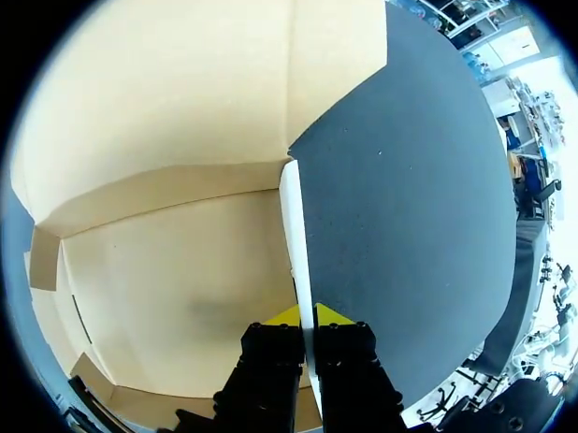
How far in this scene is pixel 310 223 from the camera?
11.0 centimetres

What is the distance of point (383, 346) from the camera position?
11.5 cm

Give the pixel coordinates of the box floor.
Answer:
(180, 289)

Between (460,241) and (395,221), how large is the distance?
0.316 ft

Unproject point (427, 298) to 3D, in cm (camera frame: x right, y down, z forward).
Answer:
(11.6, 6.8, 12.4)

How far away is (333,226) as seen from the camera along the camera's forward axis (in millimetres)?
112

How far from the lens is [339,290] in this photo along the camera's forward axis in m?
0.110

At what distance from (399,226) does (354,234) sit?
0.125 ft

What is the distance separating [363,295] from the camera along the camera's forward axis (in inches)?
4.45

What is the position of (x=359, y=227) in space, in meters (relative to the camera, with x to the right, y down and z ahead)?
(0.043, 0.007, 0.115)

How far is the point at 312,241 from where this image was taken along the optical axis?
0.357ft

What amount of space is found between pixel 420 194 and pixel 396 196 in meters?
0.027

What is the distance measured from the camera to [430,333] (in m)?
0.125

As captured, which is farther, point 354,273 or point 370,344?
point 354,273

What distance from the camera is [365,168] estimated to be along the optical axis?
0.118m

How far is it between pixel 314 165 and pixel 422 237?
0.098m

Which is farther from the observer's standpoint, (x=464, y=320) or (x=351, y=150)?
(x=464, y=320)

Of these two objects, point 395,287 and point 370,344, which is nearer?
point 370,344
